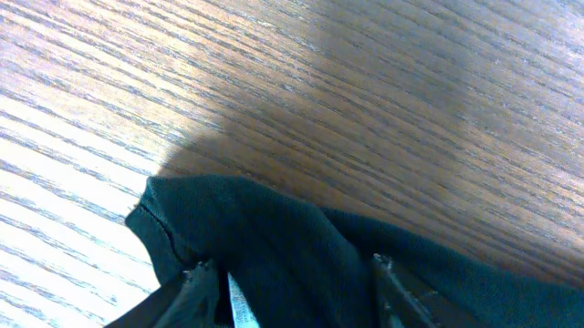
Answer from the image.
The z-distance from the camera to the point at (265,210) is 10 cm.
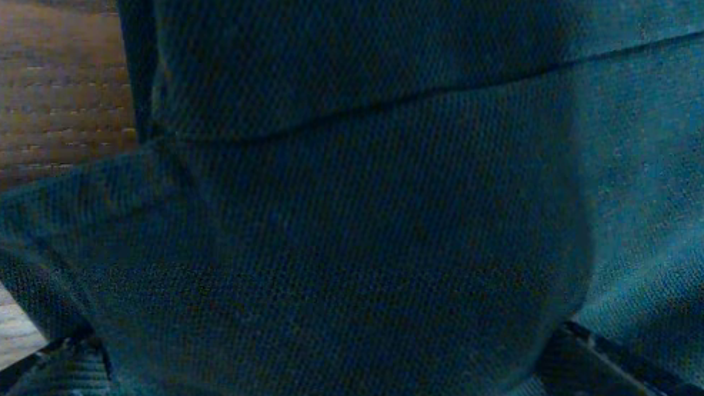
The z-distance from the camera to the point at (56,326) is 9 cm.
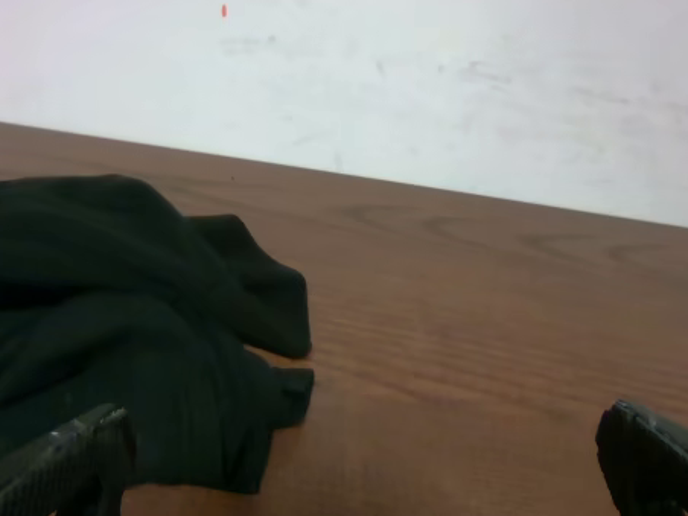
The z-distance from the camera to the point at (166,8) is 54 cm.
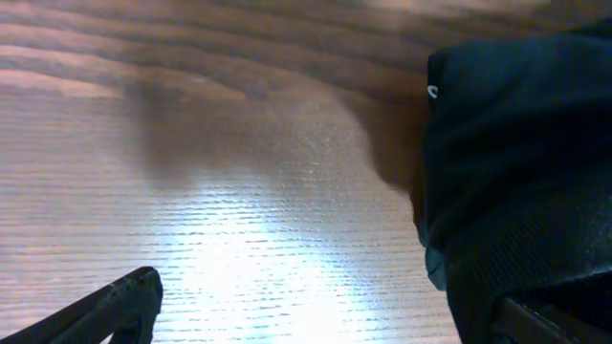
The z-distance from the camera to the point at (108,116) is 15 cm.
